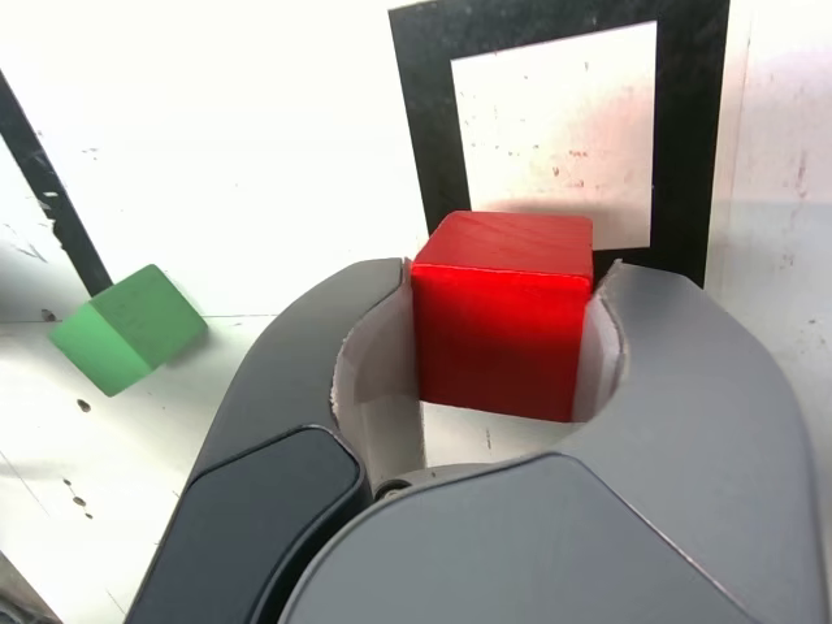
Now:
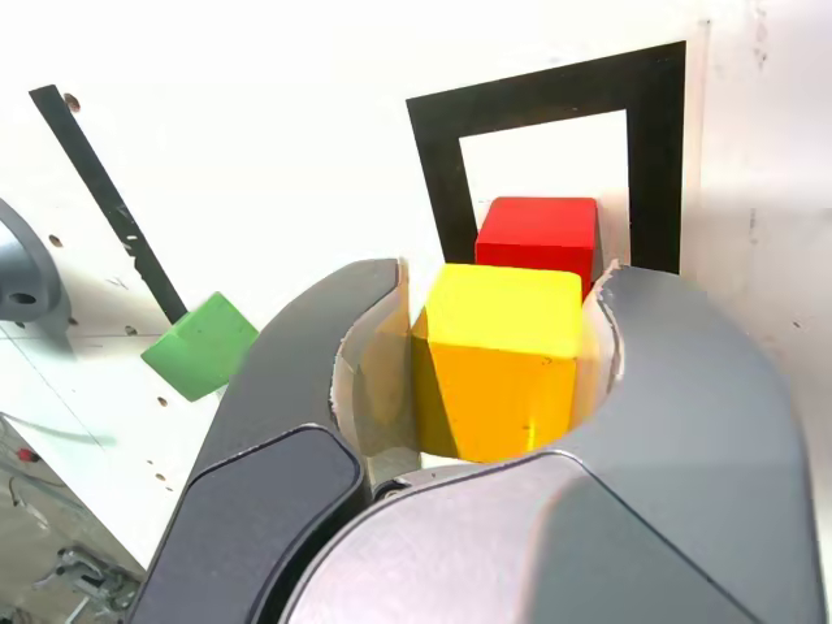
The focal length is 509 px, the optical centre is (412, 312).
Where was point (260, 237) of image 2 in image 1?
[205, 193]
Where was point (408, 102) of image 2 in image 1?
[392, 13]
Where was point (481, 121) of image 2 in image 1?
[479, 38]
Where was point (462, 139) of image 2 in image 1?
[454, 62]
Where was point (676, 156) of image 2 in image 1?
[715, 84]
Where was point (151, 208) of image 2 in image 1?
[75, 156]
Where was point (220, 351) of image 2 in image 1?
[148, 333]
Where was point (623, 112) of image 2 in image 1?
[653, 26]
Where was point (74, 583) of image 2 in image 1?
out of view
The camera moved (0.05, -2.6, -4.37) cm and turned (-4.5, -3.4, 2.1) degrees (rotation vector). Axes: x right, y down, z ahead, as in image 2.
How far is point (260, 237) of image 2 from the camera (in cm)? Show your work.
Same point in image 1: (205, 193)
Lens distortion: small
Corrected for the turn = (205, 193) rotated by (4.5, 3.4, -2.1) degrees = (231, 160)
Shift in y = 160 - 237 = -77 px
Pixels from centre = 160 - 312 = -152 px
Depth = (focal length * move down - pixels from centre * move ahead) / shift = (509 * (-2.6) - (-152) * (-4.37)) / (-77) = (-1323.4 - 664.24) / (-77) = -1987.64 / (-77) = 25.8 cm
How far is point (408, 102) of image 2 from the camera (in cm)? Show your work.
Same point in image 1: (392, 13)
Lens distortion: small
Corrected for the turn = (392, 13) rotated by (4.5, 3.4, -2.1) degrees = (410, -43)
Shift in y = -43 - 102 = -145 px
Pixels from centre = -43 - 312 = -355 px
Depth = (focal length * move down - pixels from centre * move ahead) / shift = (509 * (-2.6) - (-355) * (-4.37)) / (-145) = (-1323.4 - 1551.35) / (-145) = -2874.75 / (-145) = 19.8 cm
